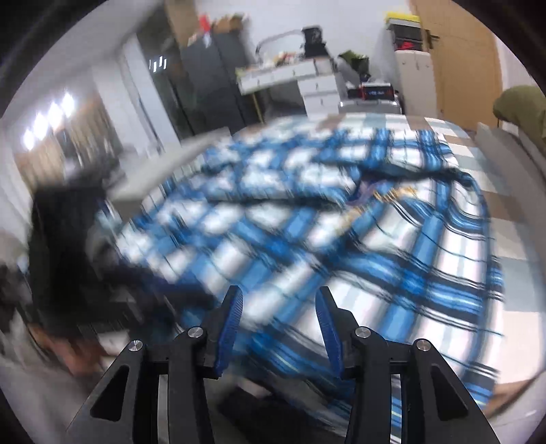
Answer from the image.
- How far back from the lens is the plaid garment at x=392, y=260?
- Roughly 151 mm.
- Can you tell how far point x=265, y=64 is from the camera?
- Roughly 1446 mm.
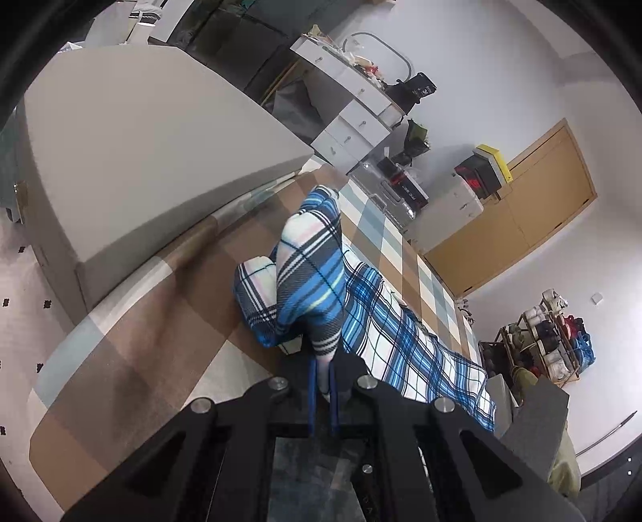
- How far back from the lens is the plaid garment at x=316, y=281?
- Roughly 93 mm.
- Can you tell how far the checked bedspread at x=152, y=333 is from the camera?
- Roughly 126 mm.
